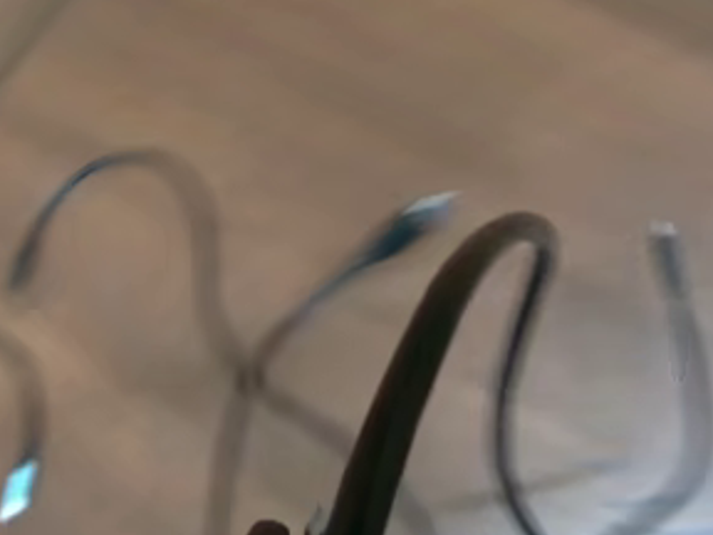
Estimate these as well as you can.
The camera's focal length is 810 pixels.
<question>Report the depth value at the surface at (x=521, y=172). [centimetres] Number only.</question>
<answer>50.2</answer>
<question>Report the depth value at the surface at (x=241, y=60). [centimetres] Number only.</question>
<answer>55.0</answer>
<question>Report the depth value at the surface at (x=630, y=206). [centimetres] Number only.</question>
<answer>48.8</answer>
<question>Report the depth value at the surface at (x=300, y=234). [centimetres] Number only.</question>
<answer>50.2</answer>
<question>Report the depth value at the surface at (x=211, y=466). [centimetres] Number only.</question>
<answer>46.0</answer>
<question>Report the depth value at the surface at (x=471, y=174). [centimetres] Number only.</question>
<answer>50.5</answer>
